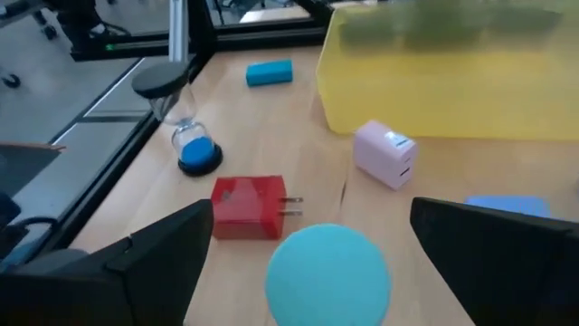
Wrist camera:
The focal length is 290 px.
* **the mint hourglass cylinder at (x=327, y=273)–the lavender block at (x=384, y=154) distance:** 14.4 cm
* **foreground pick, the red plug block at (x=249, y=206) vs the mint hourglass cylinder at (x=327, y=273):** the mint hourglass cylinder
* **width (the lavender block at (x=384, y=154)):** 5.1 cm
